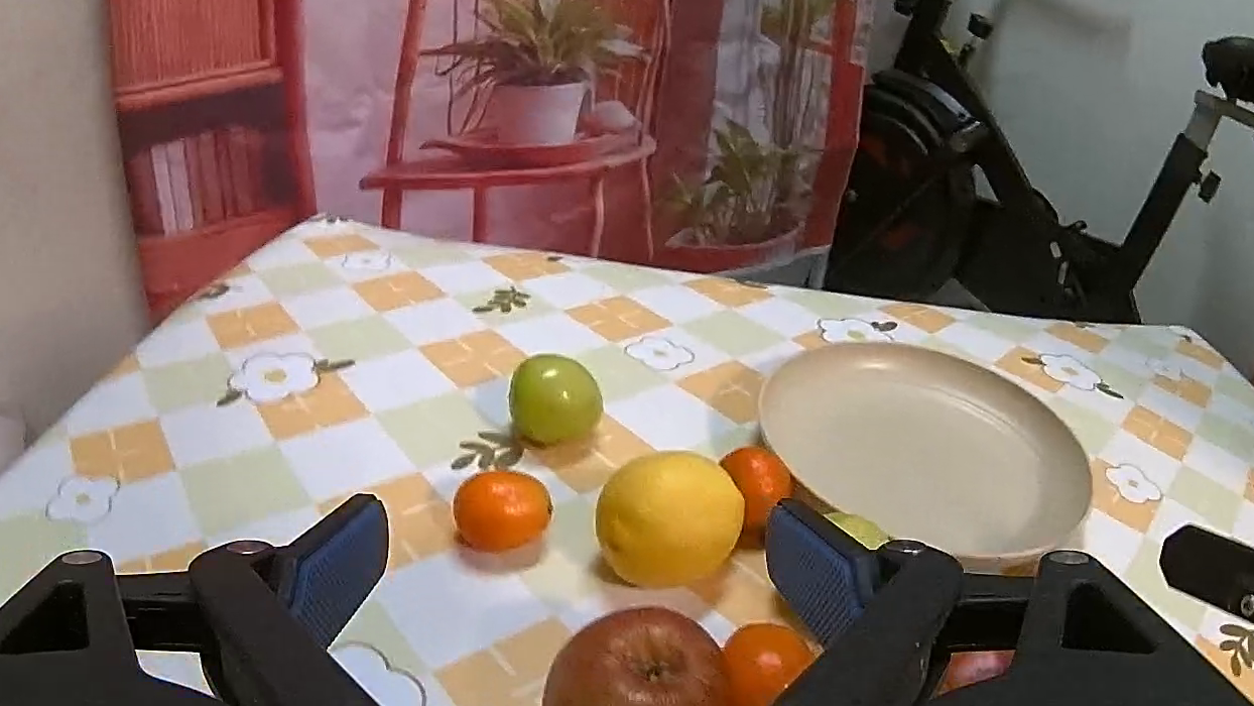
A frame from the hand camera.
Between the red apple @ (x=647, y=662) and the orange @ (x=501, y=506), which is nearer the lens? red apple
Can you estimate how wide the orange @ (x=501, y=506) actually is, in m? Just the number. 0.041
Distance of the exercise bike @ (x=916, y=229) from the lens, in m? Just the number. 1.401
